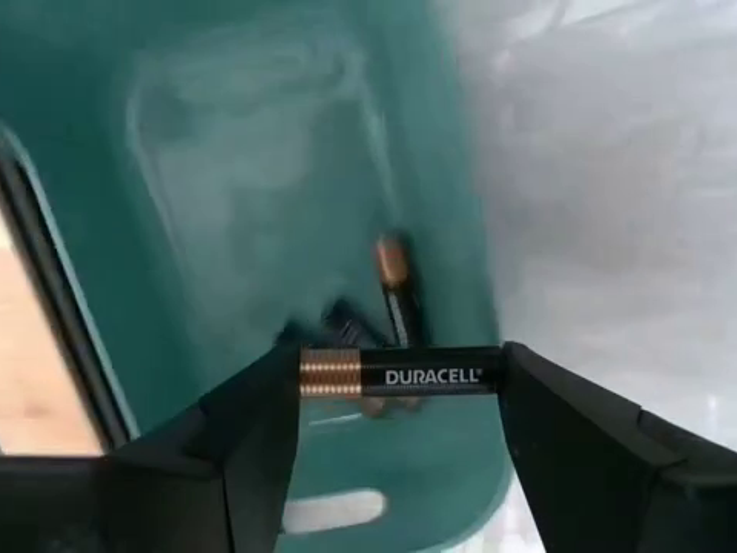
how far away is the point at column 473, row 387 from the camera in this shot
Around 0.102 metres
Tell me the distance from the camera to the point at column 180, row 361.
Around 0.201 metres
Which sits closer to the camera, the point at column 415, row 91 or the point at column 532, row 441, in this frame?
The point at column 532, row 441
Where along the depth axis is the point at column 267, row 298, counting from the camera?
Around 0.186 metres
If I'm looking through this camera, how far away is the point at column 657, row 397?
Around 0.155 metres
Estimate the distance between the camera and the point at column 275, row 395.
Around 0.084 metres
